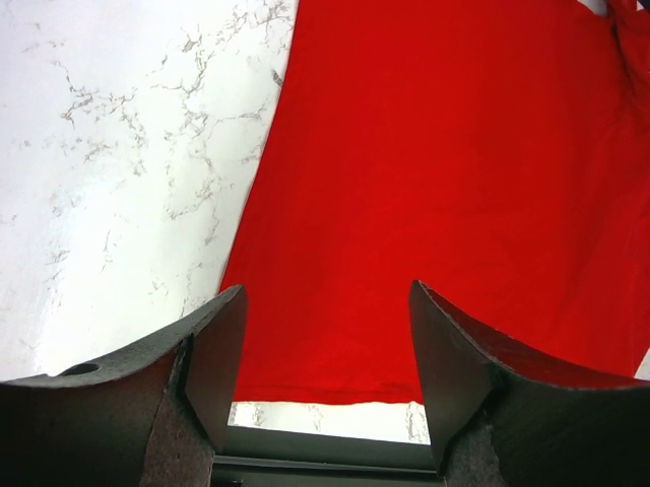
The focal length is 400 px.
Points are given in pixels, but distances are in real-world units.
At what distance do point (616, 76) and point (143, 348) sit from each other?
60.5 cm

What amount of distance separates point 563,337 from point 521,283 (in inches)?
3.90

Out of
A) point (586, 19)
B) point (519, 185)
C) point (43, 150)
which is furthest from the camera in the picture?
point (586, 19)

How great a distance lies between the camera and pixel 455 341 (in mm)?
95

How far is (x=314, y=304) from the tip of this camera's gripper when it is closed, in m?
0.20

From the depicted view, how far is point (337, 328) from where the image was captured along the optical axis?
35.6 centimetres

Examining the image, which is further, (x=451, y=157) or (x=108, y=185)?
(x=451, y=157)

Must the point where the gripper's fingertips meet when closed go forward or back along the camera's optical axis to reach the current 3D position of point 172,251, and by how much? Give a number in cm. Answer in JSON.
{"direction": "forward", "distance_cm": 14.8}

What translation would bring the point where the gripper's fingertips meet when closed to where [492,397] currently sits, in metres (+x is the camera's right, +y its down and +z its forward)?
(0.032, 0.010, -0.076)

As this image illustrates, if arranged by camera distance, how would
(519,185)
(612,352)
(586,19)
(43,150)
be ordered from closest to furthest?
(43,150), (519,185), (586,19), (612,352)

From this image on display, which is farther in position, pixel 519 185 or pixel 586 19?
pixel 586 19

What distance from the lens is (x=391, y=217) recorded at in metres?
0.37

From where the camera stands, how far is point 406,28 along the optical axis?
364mm

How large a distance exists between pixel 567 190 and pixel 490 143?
12.7 cm

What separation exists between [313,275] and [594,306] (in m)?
0.37

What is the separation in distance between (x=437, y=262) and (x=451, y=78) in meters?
0.18

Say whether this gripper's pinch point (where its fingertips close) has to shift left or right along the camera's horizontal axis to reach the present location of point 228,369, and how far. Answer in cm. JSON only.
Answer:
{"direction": "left", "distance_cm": 3.0}

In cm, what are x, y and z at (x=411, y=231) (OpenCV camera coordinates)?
(7.8, -1.3, 38.1)

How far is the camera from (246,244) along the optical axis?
12.58 inches

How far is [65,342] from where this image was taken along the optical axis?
27.4cm

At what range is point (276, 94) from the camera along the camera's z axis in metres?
0.32

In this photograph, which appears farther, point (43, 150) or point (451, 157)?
point (451, 157)

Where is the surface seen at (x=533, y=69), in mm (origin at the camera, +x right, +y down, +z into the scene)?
(222, -192, 430)

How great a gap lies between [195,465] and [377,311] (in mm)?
289

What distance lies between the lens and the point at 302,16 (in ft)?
1.07

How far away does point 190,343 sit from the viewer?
0.297 feet

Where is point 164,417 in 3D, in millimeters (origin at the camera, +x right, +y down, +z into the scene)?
(-32, 33, 76)
